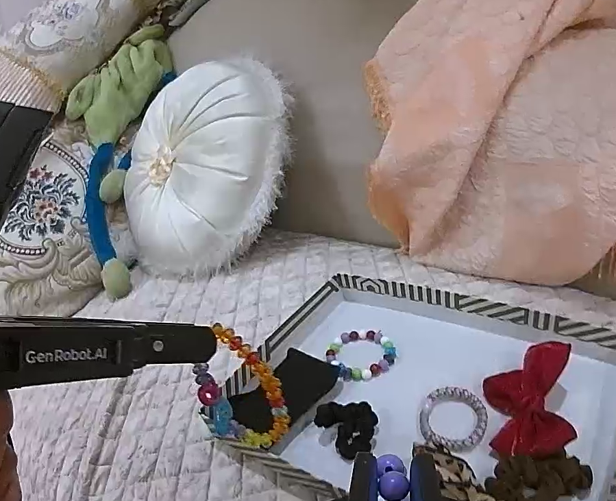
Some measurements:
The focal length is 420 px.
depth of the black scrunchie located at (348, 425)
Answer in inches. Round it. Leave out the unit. 12
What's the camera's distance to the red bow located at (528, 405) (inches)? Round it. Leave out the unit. 10
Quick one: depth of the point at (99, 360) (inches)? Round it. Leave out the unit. 5
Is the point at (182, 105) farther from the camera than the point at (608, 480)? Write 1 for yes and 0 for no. 1
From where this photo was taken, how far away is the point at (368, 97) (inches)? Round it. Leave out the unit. 22
